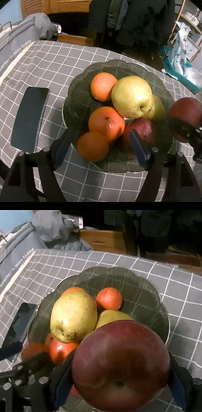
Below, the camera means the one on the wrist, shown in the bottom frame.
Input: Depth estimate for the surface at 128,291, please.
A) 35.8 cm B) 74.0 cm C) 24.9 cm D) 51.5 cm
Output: C) 24.9 cm
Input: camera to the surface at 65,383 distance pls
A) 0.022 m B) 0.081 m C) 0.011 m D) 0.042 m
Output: B) 0.081 m
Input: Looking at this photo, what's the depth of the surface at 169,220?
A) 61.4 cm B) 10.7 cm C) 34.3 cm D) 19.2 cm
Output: C) 34.3 cm
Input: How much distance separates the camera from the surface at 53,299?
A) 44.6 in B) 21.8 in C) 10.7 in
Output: C) 10.7 in
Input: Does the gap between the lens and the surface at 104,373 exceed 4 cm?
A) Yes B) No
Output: A) Yes
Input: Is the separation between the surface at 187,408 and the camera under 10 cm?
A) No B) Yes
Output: B) Yes
